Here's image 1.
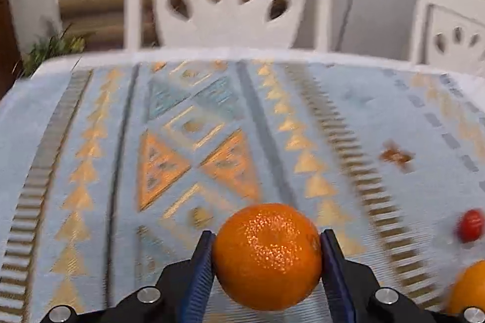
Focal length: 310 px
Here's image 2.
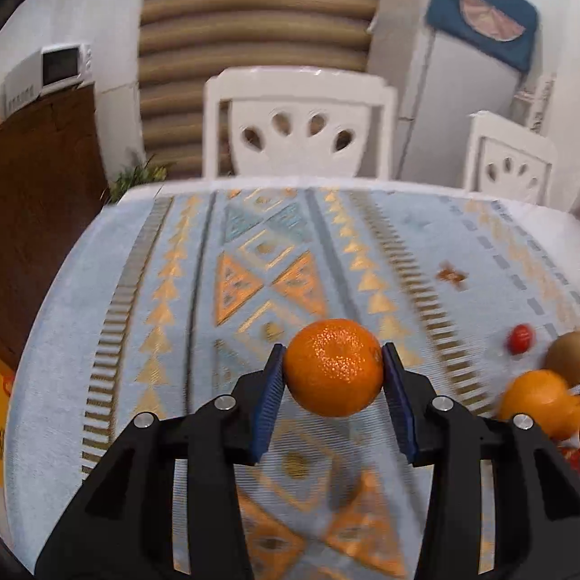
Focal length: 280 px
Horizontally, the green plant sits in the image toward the left.
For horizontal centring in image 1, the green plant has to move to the right.
